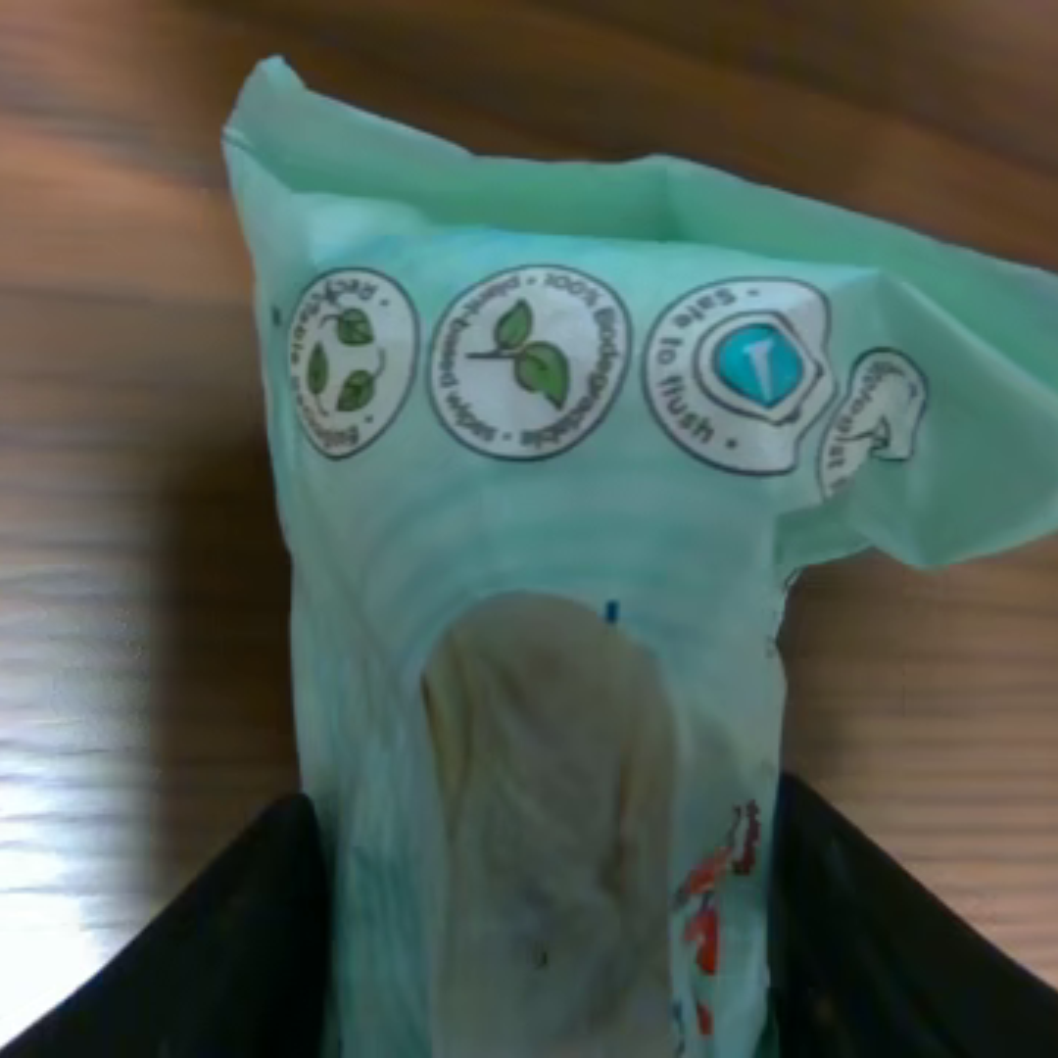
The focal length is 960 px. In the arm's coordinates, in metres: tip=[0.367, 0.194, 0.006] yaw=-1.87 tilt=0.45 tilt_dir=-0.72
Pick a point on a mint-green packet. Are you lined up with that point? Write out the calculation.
Mint-green packet: pixel (648, 383)
Going straight down, the gripper lands at: (515, 875)
Error right in the picture: about 0.007 m
Error up in the picture: about 0.046 m
Picture right, in the arm's axes = (cos(yaw), sin(yaw)) = (cos(-1.87), sin(-1.87)) = (-0.295, -0.956)
Picture up, in the arm's axes = (-sin(yaw), cos(yaw)) = (0.956, -0.295)
Move = error right * picture right + error up * picture up = 0.007 * (-0.295, -0.956) + 0.046 * (0.956, -0.295) = (0.042, -0.020) m
Target = tip + move = (0.367, 0.194) + (0.042, -0.020) = (0.409, 0.174) m
Length of the move = sqrt(0.042^2 + (-0.020)^2) = 0.047 m
Lined up (within 0.02 m)? 0.047 >= 0.02, so no
